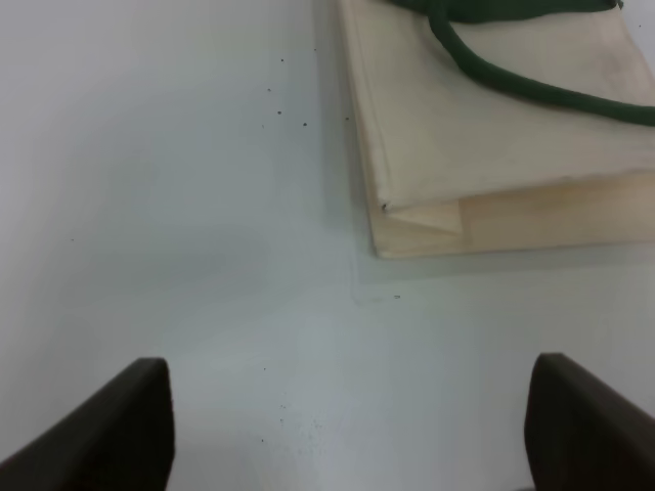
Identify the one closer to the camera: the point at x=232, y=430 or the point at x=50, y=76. The point at x=232, y=430
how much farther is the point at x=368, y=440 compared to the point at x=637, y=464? 25.4 centimetres
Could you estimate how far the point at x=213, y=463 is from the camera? 33.0 centimetres
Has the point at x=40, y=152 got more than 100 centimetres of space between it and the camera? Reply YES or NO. NO
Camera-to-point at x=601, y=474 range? 9.4 centimetres
